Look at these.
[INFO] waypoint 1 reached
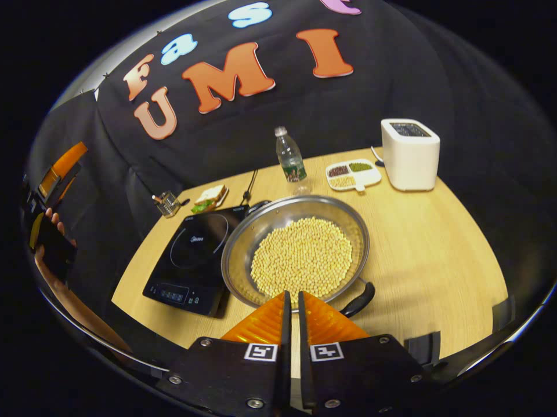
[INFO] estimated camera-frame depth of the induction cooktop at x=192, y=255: 38 cm
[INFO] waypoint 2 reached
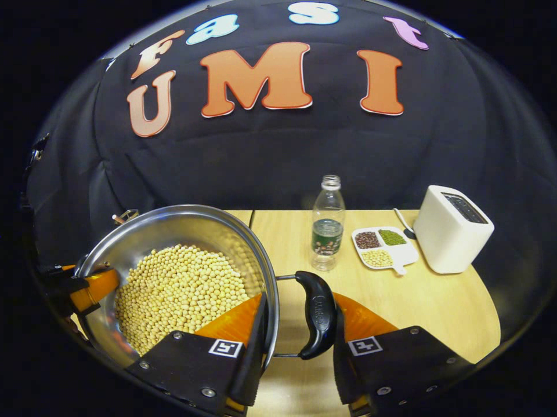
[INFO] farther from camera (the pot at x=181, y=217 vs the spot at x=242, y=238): the pot at x=181, y=217
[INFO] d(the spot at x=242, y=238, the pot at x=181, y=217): 10 cm
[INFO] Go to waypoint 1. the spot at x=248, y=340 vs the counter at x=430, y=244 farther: the counter at x=430, y=244
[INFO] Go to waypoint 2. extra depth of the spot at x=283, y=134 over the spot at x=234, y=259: 33 cm
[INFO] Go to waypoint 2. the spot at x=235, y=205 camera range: 68 cm
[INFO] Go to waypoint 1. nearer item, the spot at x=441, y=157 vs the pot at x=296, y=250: the pot at x=296, y=250
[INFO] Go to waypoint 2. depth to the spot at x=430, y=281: 28 cm
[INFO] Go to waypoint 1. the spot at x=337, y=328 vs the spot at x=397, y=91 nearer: the spot at x=337, y=328
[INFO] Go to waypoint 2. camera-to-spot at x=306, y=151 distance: 55 cm
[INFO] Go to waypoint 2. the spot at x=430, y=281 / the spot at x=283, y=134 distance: 60 cm
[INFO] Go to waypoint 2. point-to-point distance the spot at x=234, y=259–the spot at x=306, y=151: 47 cm
